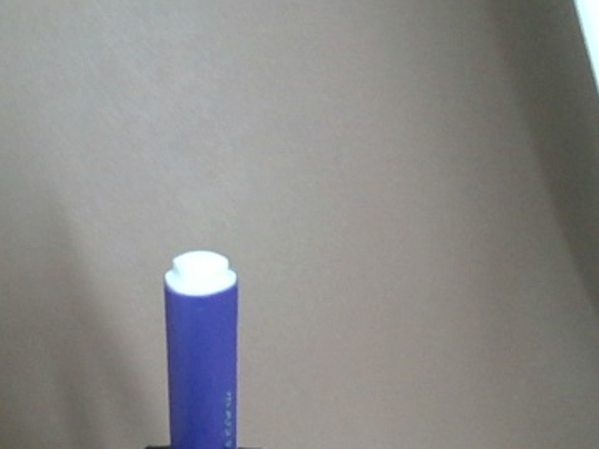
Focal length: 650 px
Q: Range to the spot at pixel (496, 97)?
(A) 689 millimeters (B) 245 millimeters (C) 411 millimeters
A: C
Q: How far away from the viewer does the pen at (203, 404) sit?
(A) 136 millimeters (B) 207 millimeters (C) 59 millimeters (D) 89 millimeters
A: A
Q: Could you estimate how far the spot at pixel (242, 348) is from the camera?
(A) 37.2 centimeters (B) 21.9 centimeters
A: A
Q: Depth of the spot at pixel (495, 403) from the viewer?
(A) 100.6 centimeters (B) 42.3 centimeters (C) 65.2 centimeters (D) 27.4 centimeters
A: B
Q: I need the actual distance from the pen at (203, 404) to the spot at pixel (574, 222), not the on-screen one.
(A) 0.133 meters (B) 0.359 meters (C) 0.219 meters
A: B
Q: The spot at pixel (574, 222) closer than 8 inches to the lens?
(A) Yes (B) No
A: B
